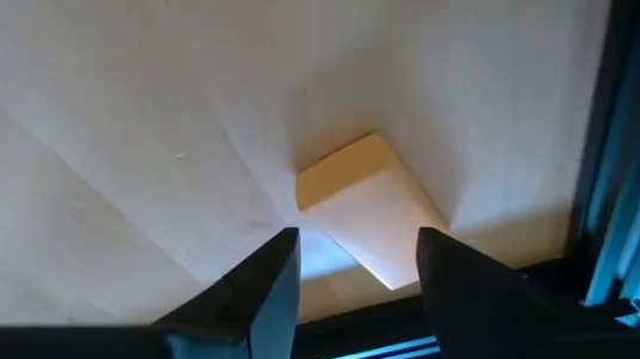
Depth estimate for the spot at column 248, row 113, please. 10.0 centimetres.
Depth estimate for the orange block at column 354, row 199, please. 10.8 centimetres.
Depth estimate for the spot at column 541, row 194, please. 13.3 centimetres.
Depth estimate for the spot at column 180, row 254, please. 13.5 centimetres.
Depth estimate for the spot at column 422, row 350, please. 16.8 centimetres.
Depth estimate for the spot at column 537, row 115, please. 11.1 centimetres.
